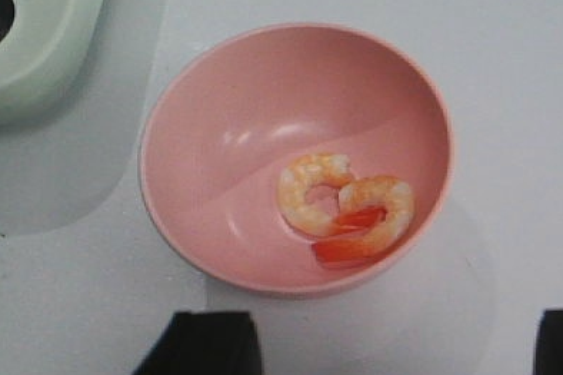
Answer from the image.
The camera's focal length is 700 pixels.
Which edge of the photo, right or left, is the shrimp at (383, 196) nearer to?
right
To move the shrimp off the picture by the shortest route, should it be slid right or left?
right
